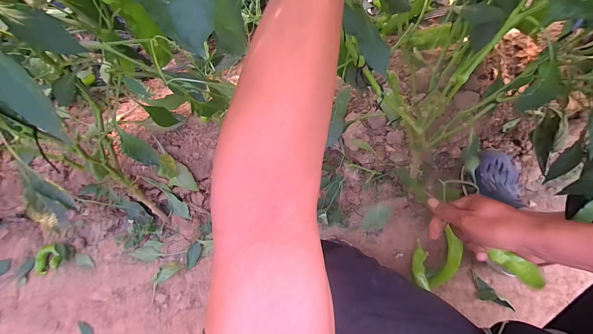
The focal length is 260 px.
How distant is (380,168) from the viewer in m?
0.668

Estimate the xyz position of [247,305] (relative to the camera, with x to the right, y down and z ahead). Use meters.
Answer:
(-0.030, 0.084, 0.155)

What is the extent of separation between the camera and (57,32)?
31.7 centimetres

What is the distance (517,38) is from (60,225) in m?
1.023

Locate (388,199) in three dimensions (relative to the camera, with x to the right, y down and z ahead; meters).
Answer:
(0.243, 0.086, 0.673)

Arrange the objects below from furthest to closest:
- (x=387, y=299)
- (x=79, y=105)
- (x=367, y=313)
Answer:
(x=79, y=105), (x=387, y=299), (x=367, y=313)

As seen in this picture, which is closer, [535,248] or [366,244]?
[535,248]

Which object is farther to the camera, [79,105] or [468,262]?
[79,105]

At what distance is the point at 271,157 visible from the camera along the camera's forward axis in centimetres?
17.8

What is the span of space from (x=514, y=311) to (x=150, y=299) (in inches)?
36.88

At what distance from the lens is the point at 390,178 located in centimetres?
67.3

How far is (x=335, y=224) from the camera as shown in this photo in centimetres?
68.2

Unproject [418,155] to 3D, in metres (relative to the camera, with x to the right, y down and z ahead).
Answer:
(0.279, -0.026, 0.585)

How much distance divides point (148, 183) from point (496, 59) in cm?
93.1

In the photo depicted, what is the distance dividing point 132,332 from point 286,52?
90.8 cm

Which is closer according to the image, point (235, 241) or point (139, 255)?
point (235, 241)

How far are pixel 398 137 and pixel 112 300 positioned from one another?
905 millimetres

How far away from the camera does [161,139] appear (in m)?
0.659

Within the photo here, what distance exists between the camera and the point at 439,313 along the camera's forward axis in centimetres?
32.3

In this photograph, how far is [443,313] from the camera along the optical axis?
33.4 centimetres

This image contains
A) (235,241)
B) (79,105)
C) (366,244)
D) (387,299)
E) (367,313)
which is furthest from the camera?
(79,105)

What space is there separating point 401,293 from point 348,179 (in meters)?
0.384

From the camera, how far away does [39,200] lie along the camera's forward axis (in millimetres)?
400
